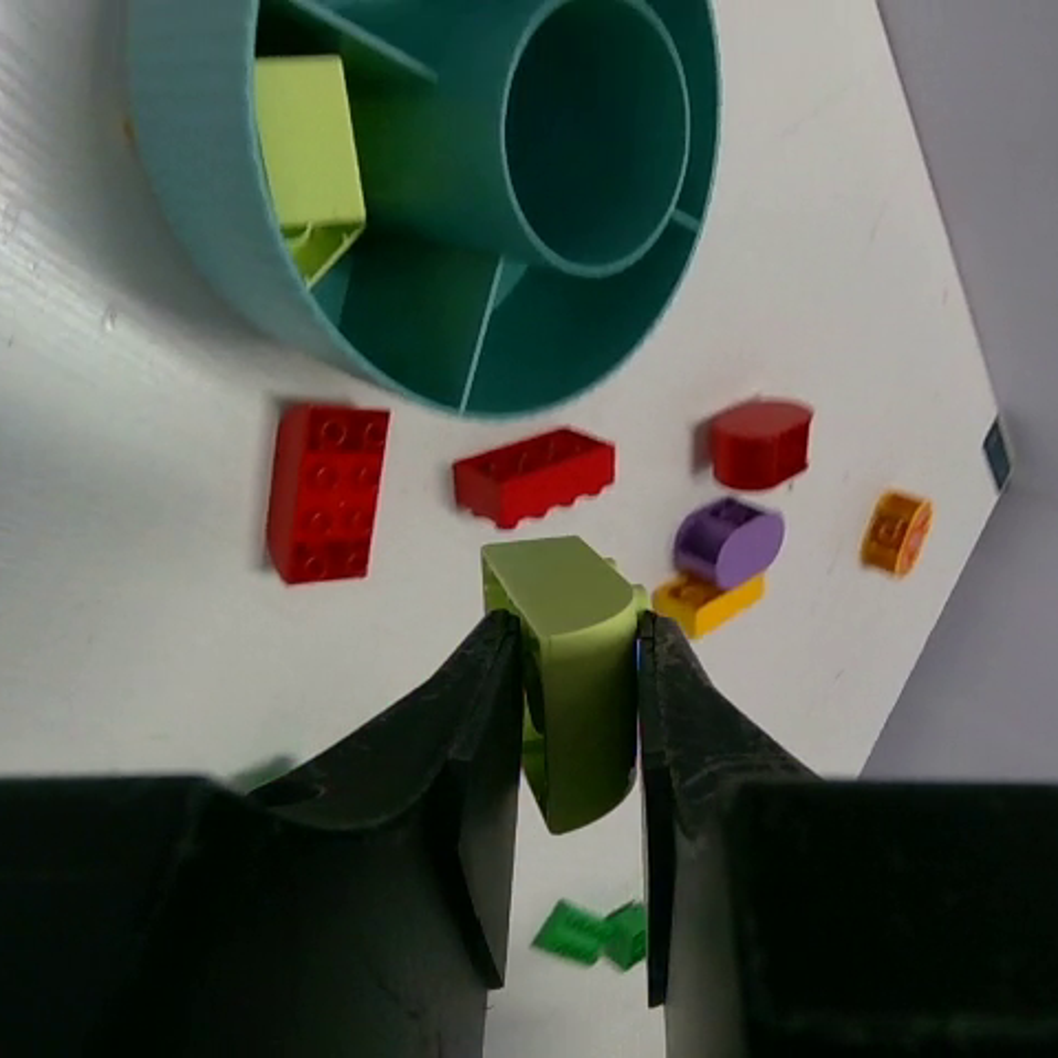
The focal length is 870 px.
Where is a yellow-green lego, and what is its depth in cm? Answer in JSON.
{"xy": [576, 607], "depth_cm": 13.3}
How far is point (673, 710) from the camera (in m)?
0.098
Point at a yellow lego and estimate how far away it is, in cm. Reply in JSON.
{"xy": [688, 600], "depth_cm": 48.3}
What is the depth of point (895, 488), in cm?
68.5
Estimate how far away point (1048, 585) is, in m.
0.887
